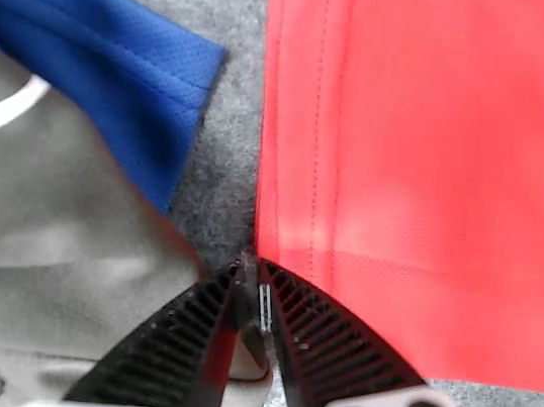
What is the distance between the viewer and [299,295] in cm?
11.2

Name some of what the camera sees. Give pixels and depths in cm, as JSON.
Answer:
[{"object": "blue shirt", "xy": [116, 68], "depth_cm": 12.0}, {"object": "grey garment", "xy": [57, 219], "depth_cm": 8.7}, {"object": "hem", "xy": [272, 200], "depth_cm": 13.9}]

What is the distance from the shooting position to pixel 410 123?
0.450ft

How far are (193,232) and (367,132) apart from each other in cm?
6.3

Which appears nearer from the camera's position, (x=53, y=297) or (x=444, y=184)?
(x=53, y=297)

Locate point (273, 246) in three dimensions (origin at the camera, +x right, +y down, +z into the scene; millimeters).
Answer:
(0, 14, 143)

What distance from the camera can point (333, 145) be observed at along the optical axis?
134 mm

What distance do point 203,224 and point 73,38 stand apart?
64mm

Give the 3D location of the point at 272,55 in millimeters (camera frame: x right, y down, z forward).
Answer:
(0, -40, 124)

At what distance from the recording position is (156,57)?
4.66 inches

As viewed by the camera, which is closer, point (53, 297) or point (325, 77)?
point (53, 297)

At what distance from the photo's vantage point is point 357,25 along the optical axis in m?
0.124

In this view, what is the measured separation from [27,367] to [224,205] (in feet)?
0.219

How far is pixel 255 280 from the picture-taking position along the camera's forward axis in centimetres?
12.4

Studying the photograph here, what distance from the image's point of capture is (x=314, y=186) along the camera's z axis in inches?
5.41

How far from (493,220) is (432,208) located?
24 mm

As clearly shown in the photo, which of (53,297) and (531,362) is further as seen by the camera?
(531,362)

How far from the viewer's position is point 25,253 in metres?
0.090
